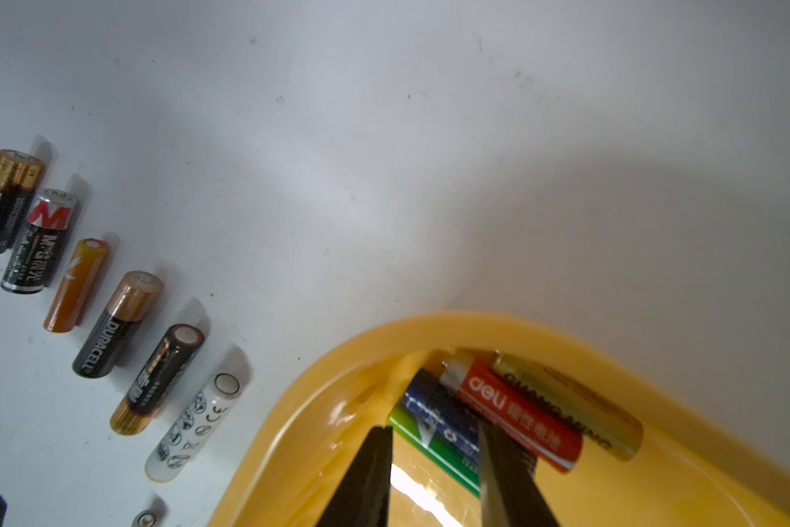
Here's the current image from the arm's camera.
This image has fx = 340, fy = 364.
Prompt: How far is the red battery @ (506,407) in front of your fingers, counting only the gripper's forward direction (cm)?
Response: Around 1.3cm to go.

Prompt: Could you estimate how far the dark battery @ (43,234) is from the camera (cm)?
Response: Approximately 15.2cm.

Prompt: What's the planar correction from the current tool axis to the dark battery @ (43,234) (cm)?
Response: The gripper should go 17.4cm to the left and 2.6cm up.

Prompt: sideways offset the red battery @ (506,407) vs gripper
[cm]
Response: 2.4cm to the right, approximately.

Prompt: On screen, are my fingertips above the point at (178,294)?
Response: No.

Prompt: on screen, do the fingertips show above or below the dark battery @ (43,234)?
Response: The fingertips appear below the dark battery @ (43,234) in the camera image.

